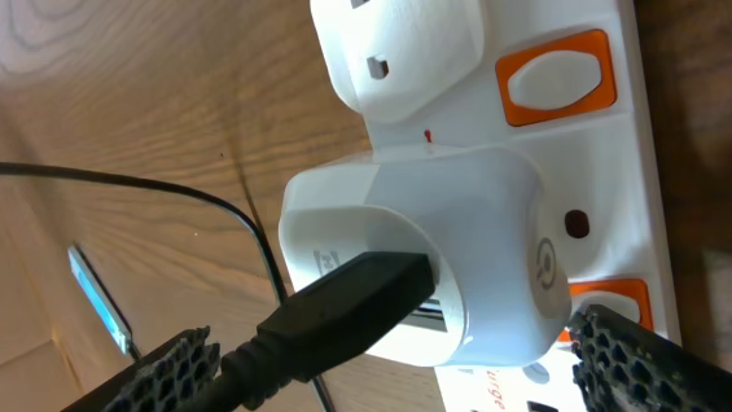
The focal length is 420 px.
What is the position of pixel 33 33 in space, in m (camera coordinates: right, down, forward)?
(-0.294, -0.153, 0.373)

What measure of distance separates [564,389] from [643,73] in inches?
2.80

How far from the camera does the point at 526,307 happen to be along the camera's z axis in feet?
0.238

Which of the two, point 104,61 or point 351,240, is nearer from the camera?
point 351,240

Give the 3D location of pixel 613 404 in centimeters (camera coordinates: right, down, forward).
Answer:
(4.1, 3.3, 6.9)

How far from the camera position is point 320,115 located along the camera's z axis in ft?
0.558

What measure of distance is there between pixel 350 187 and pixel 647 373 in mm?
64

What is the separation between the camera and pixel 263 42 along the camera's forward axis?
17.7cm

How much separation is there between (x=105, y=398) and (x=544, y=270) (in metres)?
0.076

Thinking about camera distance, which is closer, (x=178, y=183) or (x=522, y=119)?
(x=522, y=119)

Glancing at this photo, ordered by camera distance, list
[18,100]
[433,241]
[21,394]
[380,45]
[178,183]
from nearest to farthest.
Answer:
[433,241] < [380,45] < [178,183] < [18,100] < [21,394]

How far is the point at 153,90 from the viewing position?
258 mm

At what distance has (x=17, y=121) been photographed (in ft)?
1.727

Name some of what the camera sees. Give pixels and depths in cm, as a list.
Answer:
- white adapter (485, 251): 7.3 cm
- orange switch (614, 296): 9.4 cm

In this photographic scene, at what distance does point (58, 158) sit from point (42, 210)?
211mm

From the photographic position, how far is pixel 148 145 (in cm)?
29.1

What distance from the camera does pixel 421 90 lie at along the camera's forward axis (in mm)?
102

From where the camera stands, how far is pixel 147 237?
0.357m
